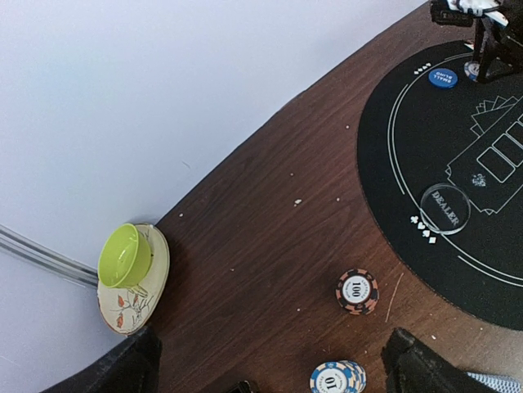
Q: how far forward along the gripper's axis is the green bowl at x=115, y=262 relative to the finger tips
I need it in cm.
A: 28.6 cm along the approach axis.
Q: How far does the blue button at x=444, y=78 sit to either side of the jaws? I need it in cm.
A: Should be 27.2 cm right.
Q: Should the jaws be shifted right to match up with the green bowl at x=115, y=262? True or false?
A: false
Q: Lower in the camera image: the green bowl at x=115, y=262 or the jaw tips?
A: In the camera image, the jaw tips appear lower than the green bowl at x=115, y=262.
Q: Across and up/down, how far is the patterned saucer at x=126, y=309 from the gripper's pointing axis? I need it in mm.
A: Move the gripper 248 mm left and 243 mm down.
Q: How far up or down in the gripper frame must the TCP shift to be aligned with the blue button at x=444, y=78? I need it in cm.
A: The gripper's vertical error to the blue button at x=444, y=78, expressed in its own frame, is 12.7 cm up.
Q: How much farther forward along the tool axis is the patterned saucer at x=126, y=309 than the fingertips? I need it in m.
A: 0.231 m in the pointing direction.
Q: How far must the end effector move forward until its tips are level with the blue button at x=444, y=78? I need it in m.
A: 0.334 m or so.
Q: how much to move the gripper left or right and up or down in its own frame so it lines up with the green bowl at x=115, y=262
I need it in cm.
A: In the tool frame, pointing the fingers straight at the green bowl at x=115, y=262 calls for a shift of 27.7 cm left and 18.5 cm down.
